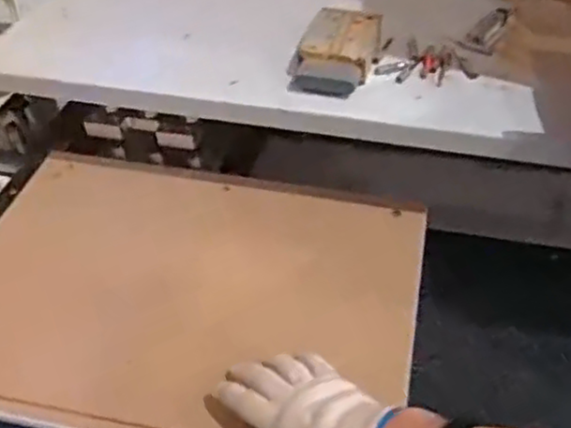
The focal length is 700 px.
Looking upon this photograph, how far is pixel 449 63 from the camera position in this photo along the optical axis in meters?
0.840

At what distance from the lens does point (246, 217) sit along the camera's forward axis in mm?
847

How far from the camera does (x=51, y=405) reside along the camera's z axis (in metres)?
0.694

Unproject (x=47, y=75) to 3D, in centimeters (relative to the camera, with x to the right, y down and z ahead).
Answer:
(-29.3, -17.1, 85.2)

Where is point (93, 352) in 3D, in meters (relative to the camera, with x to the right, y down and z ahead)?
(-0.197, 0.141, 0.726)

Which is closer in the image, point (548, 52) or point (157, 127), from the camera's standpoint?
point (548, 52)

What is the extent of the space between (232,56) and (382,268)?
326mm

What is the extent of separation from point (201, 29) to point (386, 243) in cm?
37.0

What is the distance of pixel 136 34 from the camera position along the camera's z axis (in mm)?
895

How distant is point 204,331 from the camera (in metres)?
0.777

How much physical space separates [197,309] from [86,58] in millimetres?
346

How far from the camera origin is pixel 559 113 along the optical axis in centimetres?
78.6

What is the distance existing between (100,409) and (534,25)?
0.697 metres

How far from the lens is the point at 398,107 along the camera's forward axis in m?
0.801

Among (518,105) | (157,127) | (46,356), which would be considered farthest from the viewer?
(157,127)

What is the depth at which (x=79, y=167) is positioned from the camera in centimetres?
92.3

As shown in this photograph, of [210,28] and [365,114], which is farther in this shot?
[210,28]

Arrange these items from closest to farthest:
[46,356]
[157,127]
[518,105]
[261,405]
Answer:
[261,405] < [46,356] < [518,105] < [157,127]

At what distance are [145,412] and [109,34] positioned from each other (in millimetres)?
484

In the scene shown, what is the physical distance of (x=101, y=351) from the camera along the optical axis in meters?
0.726

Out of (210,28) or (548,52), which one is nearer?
(548,52)

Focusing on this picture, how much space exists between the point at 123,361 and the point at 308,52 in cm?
41.0

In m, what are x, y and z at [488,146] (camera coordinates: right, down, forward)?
(0.222, -0.074, 0.758)
